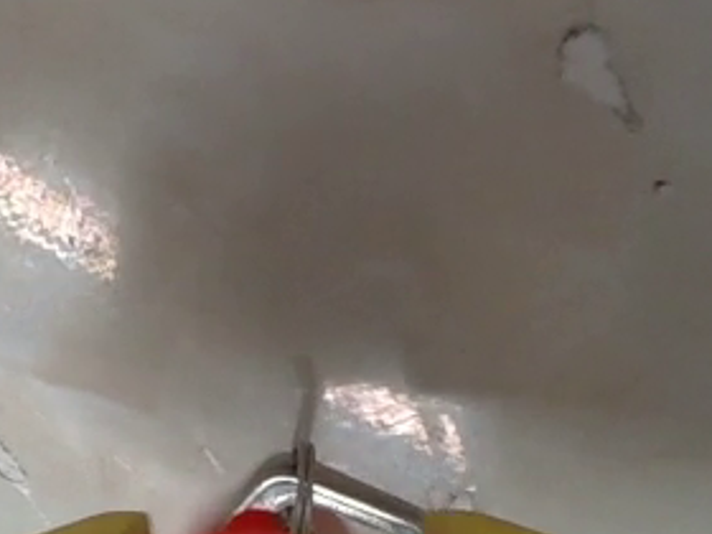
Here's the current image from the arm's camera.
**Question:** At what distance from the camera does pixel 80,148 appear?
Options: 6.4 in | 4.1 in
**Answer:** 4.1 in

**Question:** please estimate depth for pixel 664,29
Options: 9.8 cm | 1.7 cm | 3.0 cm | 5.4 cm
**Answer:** 9.8 cm

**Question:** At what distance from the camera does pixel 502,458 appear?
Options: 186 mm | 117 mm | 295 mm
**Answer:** 117 mm

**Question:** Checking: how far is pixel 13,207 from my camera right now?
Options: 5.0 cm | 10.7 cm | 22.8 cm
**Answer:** 10.7 cm

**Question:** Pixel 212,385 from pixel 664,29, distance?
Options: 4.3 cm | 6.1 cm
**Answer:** 6.1 cm

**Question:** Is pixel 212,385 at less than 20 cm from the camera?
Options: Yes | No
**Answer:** Yes

